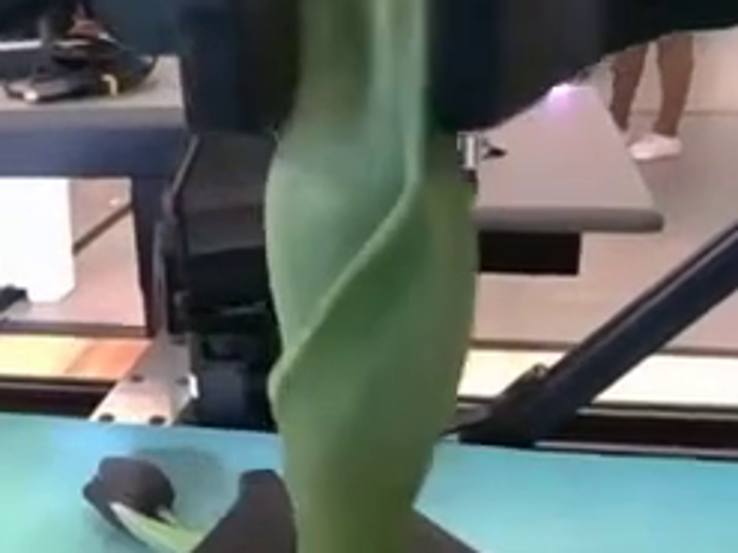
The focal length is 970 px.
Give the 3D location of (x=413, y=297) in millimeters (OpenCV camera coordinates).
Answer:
(3, 2, 72)

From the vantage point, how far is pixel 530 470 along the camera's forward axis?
1.689 feet

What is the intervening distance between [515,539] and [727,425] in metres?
0.151

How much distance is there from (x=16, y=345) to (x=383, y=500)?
24.85 inches

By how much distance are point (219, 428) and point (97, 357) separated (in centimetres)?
15.6

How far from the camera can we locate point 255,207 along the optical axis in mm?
483

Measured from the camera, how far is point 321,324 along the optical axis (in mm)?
73

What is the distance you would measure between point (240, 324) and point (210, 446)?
67 millimetres

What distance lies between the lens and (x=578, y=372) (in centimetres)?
49.3

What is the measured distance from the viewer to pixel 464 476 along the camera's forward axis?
507mm

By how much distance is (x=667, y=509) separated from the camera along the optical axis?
0.482 metres

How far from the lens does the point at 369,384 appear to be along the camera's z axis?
0.075 metres

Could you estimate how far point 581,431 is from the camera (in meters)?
0.543

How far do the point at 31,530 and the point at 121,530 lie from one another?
4.8 centimetres

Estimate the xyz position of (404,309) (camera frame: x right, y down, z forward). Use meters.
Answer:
(0.002, 0.003, 0.073)

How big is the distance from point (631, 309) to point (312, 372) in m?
0.430

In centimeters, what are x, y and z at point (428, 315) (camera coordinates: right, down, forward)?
(0.4, 0.3, 7.3)

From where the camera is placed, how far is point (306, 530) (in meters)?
0.081
